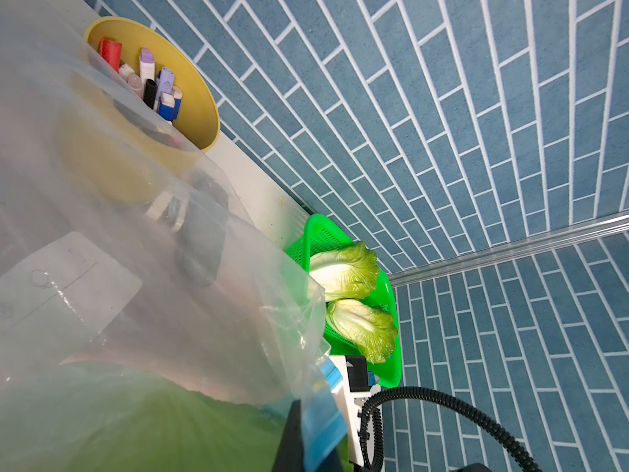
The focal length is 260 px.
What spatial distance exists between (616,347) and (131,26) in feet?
2.978

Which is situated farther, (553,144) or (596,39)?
(553,144)

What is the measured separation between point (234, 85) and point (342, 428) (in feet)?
1.654

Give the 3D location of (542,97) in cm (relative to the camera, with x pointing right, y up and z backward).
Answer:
(35.5, 20.1, -43.9)

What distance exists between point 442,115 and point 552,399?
58.9 centimetres

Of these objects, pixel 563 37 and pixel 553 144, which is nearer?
pixel 563 37

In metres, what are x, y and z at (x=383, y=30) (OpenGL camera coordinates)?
(0.094, 0.266, -0.388)

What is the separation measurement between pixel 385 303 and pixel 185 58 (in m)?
0.606

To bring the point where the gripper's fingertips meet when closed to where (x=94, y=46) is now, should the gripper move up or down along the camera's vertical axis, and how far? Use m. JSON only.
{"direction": "up", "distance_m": 0.208}

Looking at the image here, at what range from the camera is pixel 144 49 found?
10.41 inches

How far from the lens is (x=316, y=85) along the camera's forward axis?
454 mm

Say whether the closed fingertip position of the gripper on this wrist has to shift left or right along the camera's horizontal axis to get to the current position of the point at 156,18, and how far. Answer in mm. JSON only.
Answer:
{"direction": "left", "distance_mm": 226}

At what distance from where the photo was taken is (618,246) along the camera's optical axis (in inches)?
23.90

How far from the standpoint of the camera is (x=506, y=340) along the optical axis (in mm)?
650

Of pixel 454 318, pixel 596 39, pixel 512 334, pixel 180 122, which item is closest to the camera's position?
pixel 180 122

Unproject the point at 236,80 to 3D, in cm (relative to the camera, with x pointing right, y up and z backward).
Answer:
(-13.2, 24.3, -45.6)

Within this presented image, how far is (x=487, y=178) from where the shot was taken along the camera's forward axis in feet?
1.882

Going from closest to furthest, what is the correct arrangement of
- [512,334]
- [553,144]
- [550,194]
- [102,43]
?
[102,43], [553,144], [550,194], [512,334]

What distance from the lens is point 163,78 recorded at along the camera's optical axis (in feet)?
0.911

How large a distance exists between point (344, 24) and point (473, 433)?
811mm

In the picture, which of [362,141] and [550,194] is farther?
[550,194]

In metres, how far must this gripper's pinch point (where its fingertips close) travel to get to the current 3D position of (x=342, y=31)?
0.445

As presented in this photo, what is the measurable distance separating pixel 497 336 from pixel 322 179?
56.8 centimetres

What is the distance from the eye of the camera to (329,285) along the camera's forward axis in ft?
1.640

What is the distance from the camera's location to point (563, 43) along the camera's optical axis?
384 millimetres

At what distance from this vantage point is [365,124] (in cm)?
50.0

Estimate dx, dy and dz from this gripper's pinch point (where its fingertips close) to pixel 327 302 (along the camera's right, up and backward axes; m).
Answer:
(0.030, -0.080, -0.471)
